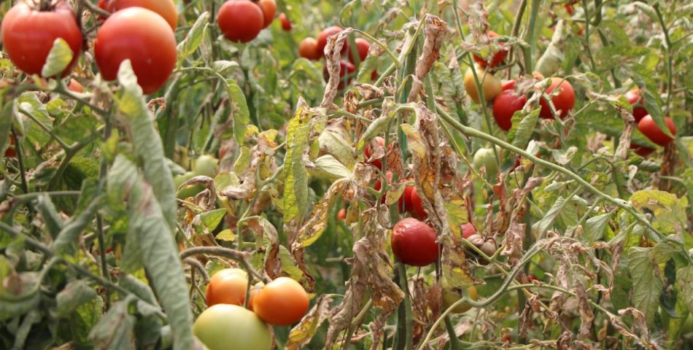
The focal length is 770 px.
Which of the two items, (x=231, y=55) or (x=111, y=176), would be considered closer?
(x=111, y=176)

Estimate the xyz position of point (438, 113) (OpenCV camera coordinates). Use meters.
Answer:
(0.14, -0.09, 1.14)

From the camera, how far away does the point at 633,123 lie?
133 centimetres

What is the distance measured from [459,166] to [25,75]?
95 centimetres

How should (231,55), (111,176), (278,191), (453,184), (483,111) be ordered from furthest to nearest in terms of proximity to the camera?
1. (231,55)
2. (483,111)
3. (278,191)
4. (453,184)
5. (111,176)

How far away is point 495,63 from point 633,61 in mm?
455

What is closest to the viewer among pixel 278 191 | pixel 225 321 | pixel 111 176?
pixel 111 176

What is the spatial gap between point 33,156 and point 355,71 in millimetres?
1170

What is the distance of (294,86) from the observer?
2061 mm

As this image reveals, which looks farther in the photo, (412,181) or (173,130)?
(173,130)

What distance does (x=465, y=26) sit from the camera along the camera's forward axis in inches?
76.4

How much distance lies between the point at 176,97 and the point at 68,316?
1.10 meters

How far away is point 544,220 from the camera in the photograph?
1.15 metres

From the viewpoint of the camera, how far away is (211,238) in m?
1.07

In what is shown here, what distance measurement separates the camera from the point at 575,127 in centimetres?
152

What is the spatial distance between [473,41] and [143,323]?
2.93 ft

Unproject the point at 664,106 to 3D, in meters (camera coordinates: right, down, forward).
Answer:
(0.76, -0.16, 1.85)

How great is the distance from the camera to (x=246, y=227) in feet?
4.26

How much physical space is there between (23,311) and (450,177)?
1.73 feet

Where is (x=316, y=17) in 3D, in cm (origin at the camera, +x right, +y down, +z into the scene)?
(-12, -66, 321)

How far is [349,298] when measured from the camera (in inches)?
38.0

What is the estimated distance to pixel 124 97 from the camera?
587 millimetres

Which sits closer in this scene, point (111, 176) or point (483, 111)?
point (111, 176)
